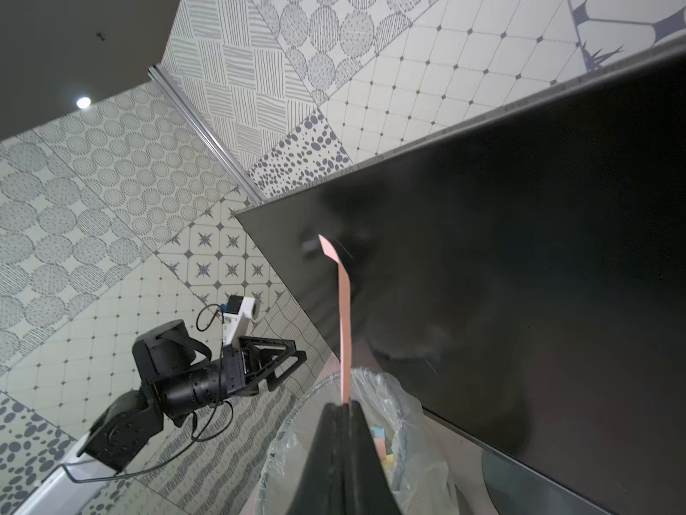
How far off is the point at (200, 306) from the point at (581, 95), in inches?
34.0 inches
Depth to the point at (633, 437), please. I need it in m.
0.192 metres
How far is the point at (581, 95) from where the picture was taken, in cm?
10.5 centimetres
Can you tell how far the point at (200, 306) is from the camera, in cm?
79.6 centimetres
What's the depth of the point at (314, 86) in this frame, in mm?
584 millimetres
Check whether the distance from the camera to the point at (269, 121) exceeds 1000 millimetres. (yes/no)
no
